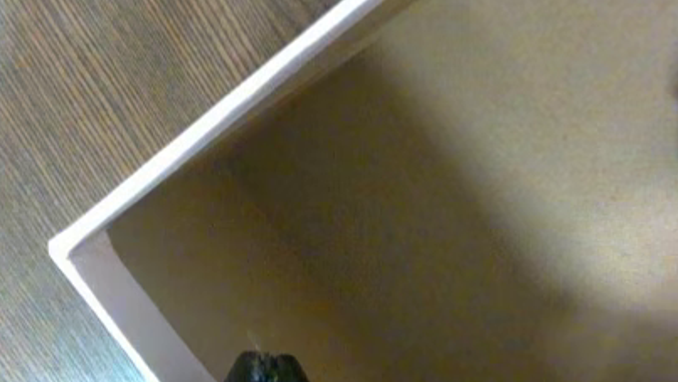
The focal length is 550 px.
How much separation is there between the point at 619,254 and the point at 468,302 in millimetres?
48

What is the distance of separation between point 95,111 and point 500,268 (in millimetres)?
147

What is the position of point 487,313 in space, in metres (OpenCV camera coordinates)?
(0.048, 0.041, 0.189)

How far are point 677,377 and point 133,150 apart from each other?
195mm

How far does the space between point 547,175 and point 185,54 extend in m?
0.123

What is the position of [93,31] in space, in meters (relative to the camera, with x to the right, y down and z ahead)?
(-0.084, -0.055, 0.177)

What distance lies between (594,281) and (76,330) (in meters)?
0.184

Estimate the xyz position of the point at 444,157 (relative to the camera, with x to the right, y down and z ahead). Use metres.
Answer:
(0.033, -0.011, 0.179)

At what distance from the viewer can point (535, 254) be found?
0.605 ft

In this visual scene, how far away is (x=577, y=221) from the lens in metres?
0.182

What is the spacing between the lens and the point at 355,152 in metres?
0.180

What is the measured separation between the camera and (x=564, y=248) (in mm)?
184

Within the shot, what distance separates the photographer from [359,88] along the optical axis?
6.93 inches

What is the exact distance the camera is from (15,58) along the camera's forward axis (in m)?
0.180

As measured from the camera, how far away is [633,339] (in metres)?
0.189

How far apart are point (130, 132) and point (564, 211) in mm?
146

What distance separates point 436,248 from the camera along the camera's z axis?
185mm

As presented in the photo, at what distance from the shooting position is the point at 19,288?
0.649 feet
